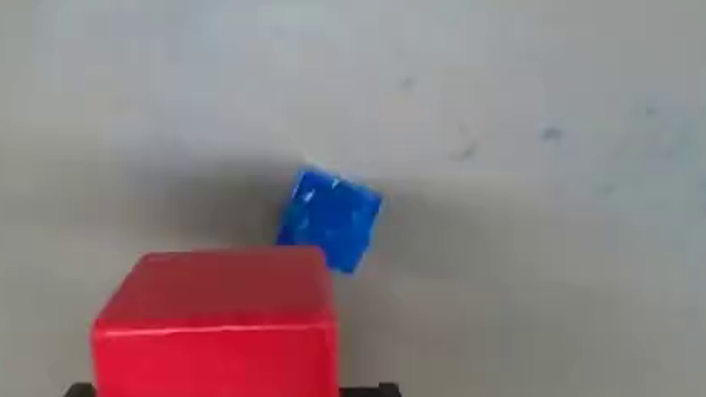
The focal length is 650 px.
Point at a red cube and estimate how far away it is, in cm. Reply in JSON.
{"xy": [214, 347], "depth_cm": 11.4}
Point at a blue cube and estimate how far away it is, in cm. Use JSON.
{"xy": [329, 214], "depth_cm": 23.4}
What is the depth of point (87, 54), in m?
0.258
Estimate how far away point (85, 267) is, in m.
0.270
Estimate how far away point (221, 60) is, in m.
0.258
